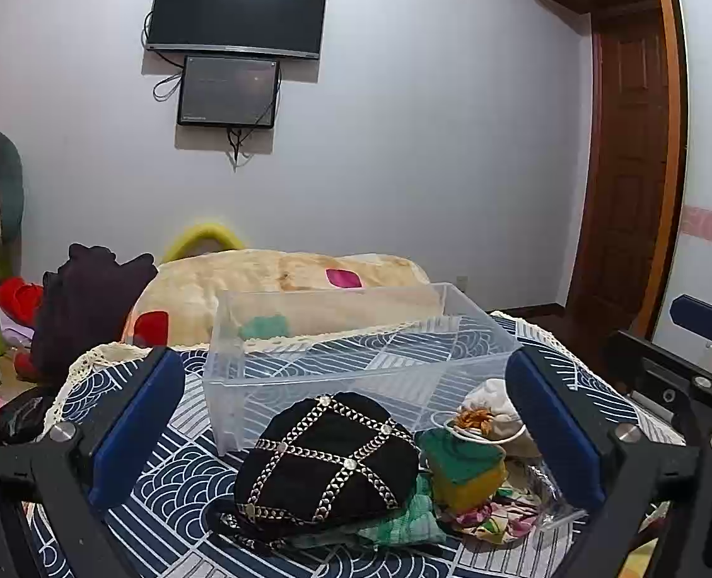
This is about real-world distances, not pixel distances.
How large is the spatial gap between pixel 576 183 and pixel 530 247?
0.58 meters

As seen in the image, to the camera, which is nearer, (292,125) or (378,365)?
(378,365)

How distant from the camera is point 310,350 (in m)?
0.44

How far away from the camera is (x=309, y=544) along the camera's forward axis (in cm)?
19.7

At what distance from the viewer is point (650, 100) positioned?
1.55m

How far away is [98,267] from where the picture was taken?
74.3 cm

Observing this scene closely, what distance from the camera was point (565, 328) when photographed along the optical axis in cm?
224.7

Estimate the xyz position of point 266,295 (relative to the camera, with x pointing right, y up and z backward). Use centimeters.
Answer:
(-9.5, -0.8, -40.5)

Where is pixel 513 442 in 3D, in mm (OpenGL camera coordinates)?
(106, -107, -236)

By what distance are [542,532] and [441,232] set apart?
183.1 cm

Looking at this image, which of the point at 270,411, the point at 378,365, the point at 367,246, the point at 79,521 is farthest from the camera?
the point at 367,246

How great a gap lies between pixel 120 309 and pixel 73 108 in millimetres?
1167

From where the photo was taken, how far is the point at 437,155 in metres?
1.80

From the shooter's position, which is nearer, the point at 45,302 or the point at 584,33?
the point at 45,302

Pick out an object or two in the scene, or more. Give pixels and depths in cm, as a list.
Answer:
- black studded hat (327,463): 21.6 cm

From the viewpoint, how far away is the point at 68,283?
64.9cm

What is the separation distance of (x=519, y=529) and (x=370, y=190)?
1667 mm

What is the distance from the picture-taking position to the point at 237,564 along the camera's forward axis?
19.0 cm
